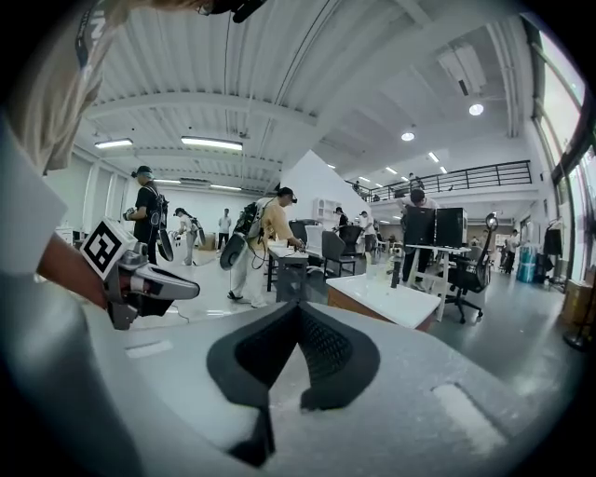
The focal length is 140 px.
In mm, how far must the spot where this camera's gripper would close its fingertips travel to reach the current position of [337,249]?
1845

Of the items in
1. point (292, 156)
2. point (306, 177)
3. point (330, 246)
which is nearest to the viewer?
point (330, 246)

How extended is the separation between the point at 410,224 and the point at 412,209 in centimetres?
18.1

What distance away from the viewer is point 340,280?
0.916 meters

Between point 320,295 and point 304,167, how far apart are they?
333.6 cm

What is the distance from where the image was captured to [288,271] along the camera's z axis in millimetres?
2048

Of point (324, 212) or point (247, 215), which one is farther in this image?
point (324, 212)

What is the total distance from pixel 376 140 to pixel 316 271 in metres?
6.036

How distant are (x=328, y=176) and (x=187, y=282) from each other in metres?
4.512

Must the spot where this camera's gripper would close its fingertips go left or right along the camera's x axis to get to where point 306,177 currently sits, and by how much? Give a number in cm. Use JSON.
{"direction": "right", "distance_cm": 38.7}

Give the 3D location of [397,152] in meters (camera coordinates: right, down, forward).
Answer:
(4.265, -3.593, 4.404)

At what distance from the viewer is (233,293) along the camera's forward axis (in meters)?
1.810

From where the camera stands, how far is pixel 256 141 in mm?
2456

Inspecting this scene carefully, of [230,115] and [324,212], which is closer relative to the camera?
[230,115]

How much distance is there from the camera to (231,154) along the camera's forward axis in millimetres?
2977

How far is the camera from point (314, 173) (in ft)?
12.440

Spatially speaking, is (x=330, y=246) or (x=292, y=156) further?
(x=292, y=156)

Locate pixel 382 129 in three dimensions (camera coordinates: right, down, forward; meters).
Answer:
(3.403, -4.201, 3.992)

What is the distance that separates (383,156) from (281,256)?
6.509m

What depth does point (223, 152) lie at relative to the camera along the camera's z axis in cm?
288.7

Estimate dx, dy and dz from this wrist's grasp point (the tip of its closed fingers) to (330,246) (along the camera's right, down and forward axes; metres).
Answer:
(0.534, 0.041, 1.845)

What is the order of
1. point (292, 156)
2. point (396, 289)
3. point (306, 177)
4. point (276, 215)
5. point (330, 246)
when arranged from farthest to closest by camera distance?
point (306, 177) > point (292, 156) > point (330, 246) > point (276, 215) > point (396, 289)

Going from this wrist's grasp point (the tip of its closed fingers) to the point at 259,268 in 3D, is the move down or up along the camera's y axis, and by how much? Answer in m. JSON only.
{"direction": "down", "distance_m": 0.296}

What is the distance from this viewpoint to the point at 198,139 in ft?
6.009

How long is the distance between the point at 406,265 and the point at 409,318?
183.2 centimetres

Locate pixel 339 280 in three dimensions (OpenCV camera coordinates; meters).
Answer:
(0.318, 0.283, 0.914)

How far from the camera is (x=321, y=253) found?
2205 millimetres
